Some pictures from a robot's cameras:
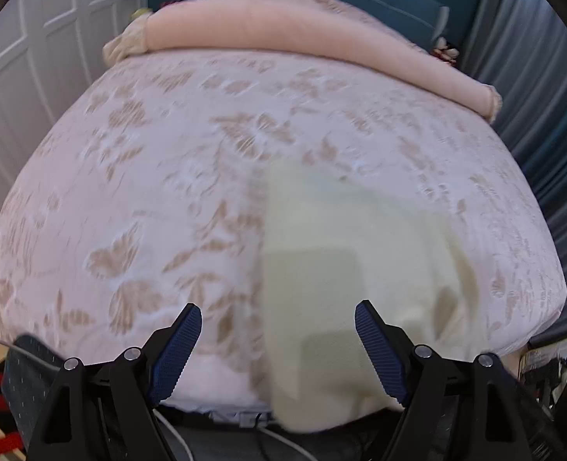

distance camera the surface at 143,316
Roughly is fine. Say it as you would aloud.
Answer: twenty-one centimetres
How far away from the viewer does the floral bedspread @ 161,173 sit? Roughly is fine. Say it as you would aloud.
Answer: thirty centimetres
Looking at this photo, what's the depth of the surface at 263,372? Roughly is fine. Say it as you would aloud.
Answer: twenty centimetres
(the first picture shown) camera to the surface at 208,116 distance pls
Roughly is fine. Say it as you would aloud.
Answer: thirty-nine centimetres
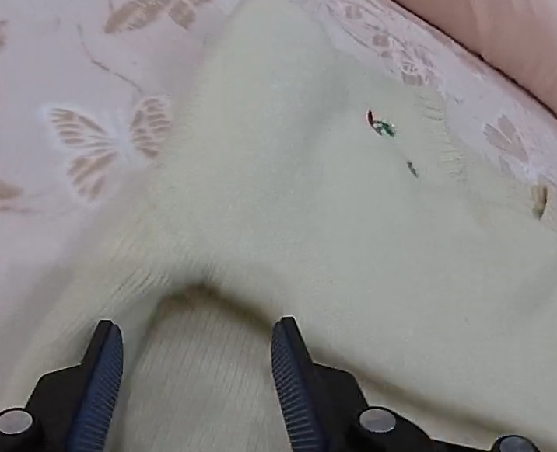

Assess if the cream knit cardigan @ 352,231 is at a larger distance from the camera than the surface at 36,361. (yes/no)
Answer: yes
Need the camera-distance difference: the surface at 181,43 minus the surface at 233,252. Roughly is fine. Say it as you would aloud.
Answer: nine centimetres
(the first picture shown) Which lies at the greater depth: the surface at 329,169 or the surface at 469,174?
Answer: the surface at 469,174
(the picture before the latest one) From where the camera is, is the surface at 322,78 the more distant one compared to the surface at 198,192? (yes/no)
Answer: yes
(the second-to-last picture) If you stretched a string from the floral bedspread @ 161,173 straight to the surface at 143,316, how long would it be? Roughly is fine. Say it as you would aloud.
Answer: twenty centimetres
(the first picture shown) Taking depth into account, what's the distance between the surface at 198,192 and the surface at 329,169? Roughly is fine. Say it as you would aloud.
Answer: twenty centimetres
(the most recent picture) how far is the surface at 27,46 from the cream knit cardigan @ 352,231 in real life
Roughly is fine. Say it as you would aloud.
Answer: seventeen centimetres
